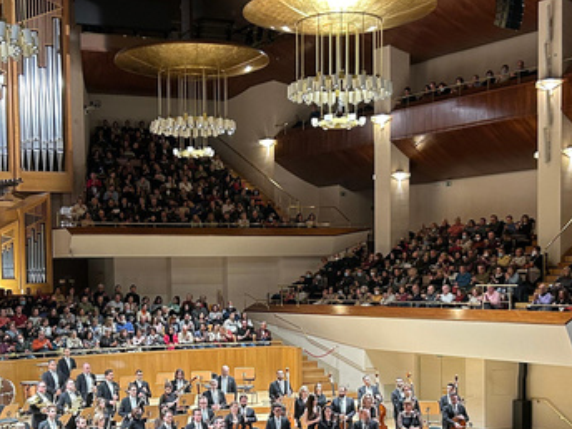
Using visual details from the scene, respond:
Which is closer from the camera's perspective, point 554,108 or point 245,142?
point 554,108

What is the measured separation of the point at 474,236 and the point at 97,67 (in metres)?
9.84

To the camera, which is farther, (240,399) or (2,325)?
(2,325)

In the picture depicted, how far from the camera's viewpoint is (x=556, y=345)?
13364 millimetres

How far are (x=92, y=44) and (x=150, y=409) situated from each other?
941 centimetres

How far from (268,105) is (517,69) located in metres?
7.68

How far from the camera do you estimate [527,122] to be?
1700cm

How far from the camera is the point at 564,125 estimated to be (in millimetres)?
16355

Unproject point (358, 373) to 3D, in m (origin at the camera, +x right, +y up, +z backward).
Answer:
(1.53, -3.39, -18.21)

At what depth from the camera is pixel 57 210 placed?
19.6 metres

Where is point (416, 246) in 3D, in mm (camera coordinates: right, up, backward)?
(2859, -720, -18961)

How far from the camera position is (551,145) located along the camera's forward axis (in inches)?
643

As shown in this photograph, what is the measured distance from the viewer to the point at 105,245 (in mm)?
18851

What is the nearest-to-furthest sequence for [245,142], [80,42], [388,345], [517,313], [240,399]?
[240,399] → [517,313] → [388,345] → [80,42] → [245,142]

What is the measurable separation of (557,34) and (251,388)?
8.70 meters

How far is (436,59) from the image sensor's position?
20684mm

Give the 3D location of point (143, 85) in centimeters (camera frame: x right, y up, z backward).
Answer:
(-377, 341, -2256)

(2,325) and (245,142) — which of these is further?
(245,142)

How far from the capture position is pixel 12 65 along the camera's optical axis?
18.7 m

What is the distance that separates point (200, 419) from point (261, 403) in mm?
5809

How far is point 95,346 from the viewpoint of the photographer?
16.2 metres

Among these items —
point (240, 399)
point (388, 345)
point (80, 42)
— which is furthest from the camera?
point (80, 42)

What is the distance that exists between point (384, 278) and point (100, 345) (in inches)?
239
